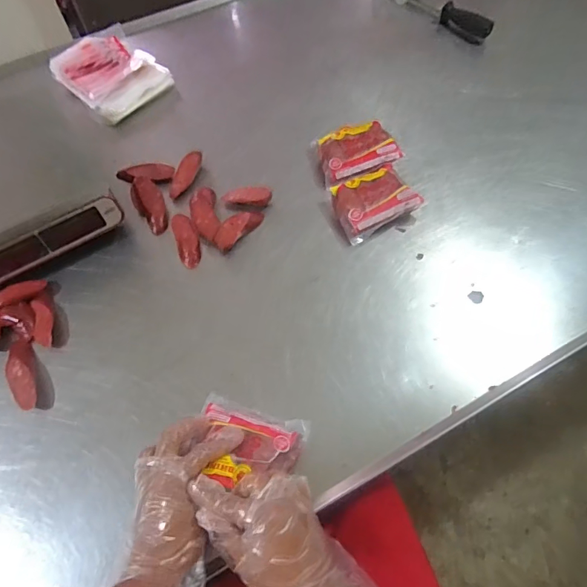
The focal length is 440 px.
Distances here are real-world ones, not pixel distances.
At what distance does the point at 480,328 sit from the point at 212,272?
1.397ft

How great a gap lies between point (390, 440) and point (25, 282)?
602 millimetres

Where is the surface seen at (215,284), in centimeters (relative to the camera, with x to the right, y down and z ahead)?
(-12.5, -1.4, 70.6)

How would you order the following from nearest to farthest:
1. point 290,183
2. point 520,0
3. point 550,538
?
point 290,183 < point 520,0 < point 550,538

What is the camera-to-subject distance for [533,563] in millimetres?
1163

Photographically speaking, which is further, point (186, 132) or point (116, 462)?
point (186, 132)

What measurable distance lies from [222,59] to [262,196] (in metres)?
0.43

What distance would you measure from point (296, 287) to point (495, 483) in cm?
99.7

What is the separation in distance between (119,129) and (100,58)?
0.14 m

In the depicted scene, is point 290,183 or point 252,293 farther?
point 290,183

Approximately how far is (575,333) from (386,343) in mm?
271

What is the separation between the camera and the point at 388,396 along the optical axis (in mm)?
602

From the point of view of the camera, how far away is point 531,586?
1135mm

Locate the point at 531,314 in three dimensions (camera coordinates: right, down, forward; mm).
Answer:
(354, 33, 650)

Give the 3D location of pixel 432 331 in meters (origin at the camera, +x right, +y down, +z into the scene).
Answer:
(0.207, 0.057, 0.648)

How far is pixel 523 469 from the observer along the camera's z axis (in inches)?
49.70

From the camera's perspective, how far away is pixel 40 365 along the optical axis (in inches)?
24.96

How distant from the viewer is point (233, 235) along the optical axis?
2.384 feet

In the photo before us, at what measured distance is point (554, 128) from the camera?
0.83 m

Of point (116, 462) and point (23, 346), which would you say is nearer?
point (116, 462)

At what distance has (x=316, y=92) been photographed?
0.92 metres

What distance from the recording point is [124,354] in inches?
25.25

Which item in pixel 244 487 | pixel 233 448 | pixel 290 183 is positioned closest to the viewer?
pixel 244 487
